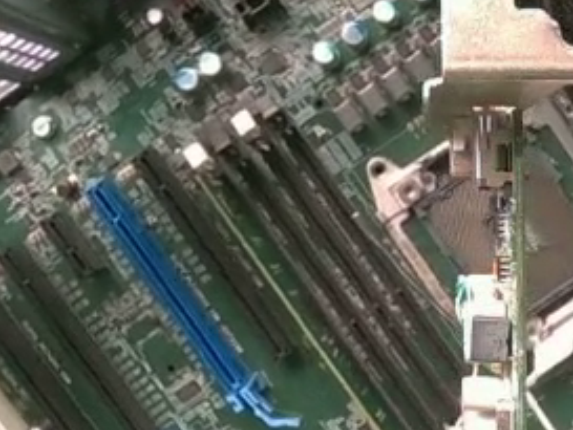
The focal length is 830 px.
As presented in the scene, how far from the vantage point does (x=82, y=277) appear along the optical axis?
12.62 inches

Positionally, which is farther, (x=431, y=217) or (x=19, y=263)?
(x=19, y=263)

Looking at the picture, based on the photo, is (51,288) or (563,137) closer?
(563,137)

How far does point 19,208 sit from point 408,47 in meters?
0.15

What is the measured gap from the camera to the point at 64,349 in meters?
0.31

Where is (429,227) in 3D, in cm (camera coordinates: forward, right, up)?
(30.2, 5.3, -0.5)

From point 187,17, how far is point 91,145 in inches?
2.42

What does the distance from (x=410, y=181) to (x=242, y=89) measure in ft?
0.23

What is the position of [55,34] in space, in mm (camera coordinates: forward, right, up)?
(295, -75, 60)

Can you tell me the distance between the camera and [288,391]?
0.31m

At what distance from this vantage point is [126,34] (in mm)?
319

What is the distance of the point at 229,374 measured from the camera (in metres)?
0.31

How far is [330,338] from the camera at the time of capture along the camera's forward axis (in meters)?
0.31

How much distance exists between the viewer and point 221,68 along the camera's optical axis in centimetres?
31.2

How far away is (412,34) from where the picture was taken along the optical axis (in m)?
0.30

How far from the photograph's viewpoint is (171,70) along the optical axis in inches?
12.47

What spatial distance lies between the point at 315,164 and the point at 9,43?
0.345ft

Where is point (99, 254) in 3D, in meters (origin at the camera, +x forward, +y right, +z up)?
(0.323, -0.068, -0.015)

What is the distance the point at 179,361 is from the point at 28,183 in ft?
0.28

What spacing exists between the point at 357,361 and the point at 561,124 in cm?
11.6

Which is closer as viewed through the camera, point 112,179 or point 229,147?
point 229,147
